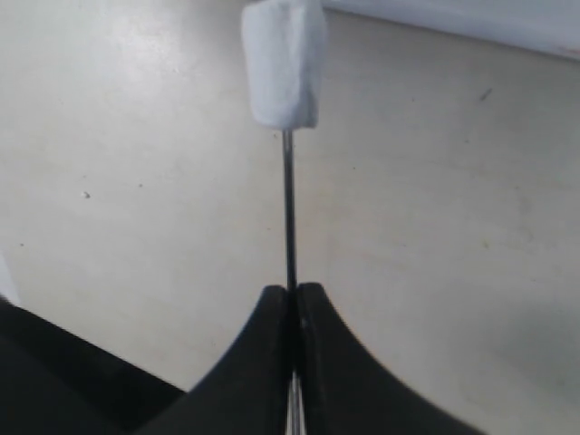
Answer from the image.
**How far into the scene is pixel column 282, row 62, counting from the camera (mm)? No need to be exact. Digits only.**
92

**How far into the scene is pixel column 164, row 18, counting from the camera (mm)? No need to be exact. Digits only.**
199

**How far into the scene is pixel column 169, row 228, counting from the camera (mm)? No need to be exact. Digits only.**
218

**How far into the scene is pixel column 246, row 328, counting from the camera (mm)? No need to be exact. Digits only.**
93

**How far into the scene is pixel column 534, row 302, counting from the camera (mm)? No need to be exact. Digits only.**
149

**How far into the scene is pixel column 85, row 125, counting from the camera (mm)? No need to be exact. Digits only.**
232

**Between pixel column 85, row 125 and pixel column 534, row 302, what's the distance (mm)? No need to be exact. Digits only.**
216

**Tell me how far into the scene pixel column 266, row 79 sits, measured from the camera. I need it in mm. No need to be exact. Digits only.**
94

